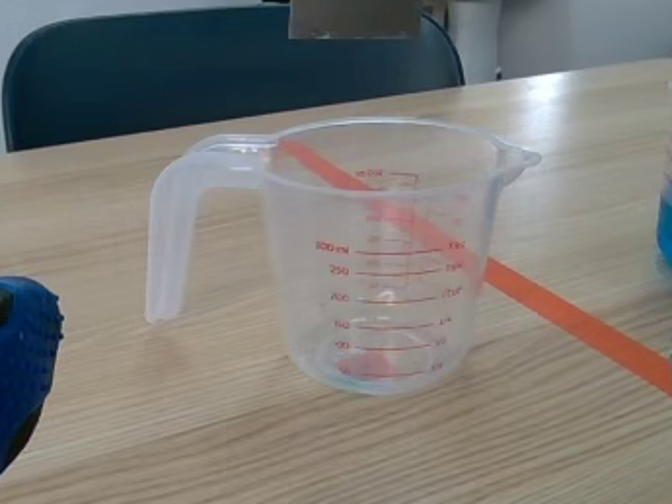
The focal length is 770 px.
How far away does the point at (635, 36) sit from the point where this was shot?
Approx. 108.8 inches
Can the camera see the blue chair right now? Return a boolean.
True
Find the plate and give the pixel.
This image doesn't seem to have a plate in it.
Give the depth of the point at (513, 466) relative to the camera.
Approx. 10.0 inches
